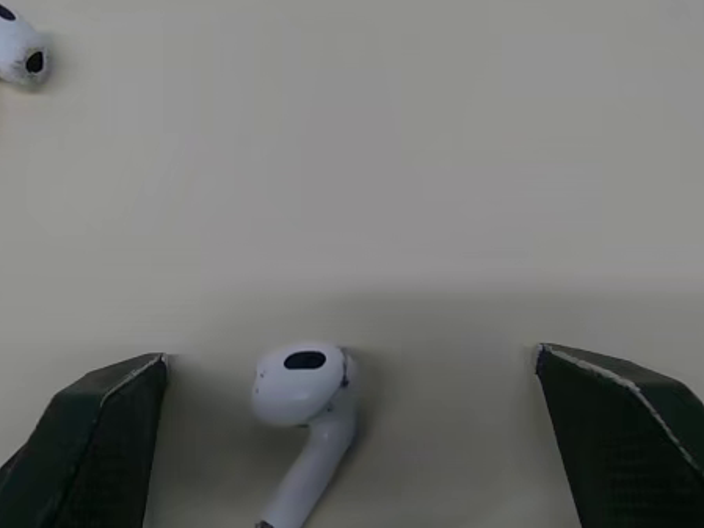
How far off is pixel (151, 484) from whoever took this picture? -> 9.0 centimeters.
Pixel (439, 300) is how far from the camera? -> 10.5 centimeters.
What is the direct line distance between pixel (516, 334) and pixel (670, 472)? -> 4.0 centimeters.
